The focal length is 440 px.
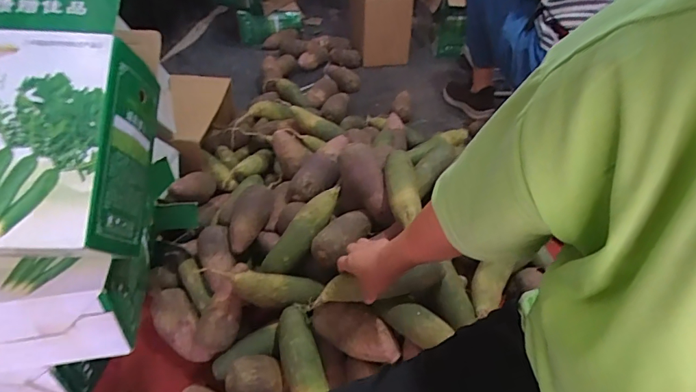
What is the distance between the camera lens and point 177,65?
1780 millimetres

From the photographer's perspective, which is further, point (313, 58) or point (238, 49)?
point (238, 49)

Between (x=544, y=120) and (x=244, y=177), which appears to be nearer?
(x=544, y=120)

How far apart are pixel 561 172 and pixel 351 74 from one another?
1.441m

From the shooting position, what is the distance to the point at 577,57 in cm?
23.3

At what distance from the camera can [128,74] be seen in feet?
1.831

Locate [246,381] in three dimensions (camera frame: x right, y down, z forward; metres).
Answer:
(-0.152, 0.276, 0.653)

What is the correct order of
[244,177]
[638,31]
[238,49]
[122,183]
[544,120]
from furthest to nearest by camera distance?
[238,49], [244,177], [122,183], [544,120], [638,31]

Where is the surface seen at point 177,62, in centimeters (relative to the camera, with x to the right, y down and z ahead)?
(-69.3, -54.0, 177.6)

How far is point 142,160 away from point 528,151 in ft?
1.760

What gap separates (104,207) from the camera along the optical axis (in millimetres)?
510

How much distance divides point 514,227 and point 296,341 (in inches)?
18.91

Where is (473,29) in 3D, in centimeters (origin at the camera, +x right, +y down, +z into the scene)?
(37.6, -49.7, 131.0)

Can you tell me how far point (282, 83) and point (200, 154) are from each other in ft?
1.619

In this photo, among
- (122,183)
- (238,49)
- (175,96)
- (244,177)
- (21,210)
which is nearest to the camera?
(21,210)

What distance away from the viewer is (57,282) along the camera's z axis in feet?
1.867

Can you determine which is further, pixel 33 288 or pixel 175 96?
pixel 175 96

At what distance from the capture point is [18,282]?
1.849ft

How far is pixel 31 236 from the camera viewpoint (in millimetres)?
470

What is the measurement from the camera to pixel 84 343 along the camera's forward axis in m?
0.618

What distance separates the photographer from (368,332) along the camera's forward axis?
0.699 m

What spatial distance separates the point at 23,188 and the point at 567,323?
1.782ft

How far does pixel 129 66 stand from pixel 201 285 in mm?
421
